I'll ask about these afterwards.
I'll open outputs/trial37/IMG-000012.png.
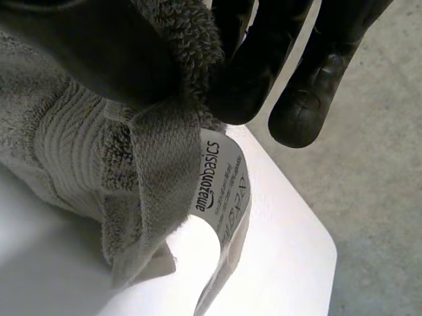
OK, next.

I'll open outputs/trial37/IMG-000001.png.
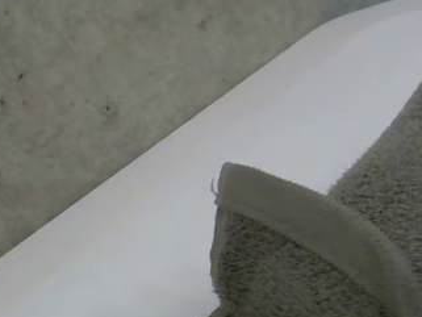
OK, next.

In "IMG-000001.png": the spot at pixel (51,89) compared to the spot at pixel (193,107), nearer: the spot at pixel (51,89)
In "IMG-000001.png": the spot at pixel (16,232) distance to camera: 60.9 cm
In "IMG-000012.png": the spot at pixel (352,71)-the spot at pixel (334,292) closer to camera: the spot at pixel (352,71)
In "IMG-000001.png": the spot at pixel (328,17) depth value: 91.1 cm
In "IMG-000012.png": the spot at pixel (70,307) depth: 27.9 cm
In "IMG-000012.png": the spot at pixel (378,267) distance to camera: 76.9 cm
